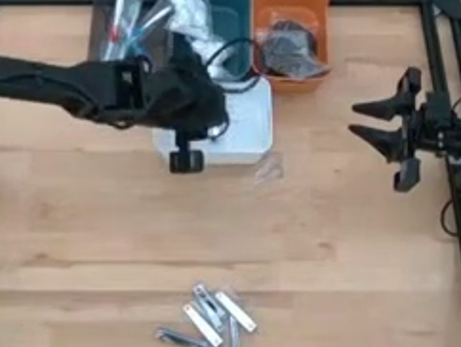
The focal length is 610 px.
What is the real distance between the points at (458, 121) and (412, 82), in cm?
8.2
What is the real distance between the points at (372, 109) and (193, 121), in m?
0.263
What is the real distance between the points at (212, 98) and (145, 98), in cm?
11.1
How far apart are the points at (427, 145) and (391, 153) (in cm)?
5.2
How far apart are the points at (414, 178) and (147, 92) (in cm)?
37.3
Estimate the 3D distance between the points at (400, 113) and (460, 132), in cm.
8.4
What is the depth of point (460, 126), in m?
0.855
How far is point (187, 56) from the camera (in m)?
0.918
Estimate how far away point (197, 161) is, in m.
0.888
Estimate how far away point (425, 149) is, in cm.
86.4
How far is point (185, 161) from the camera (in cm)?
89.1
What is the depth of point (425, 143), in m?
0.856
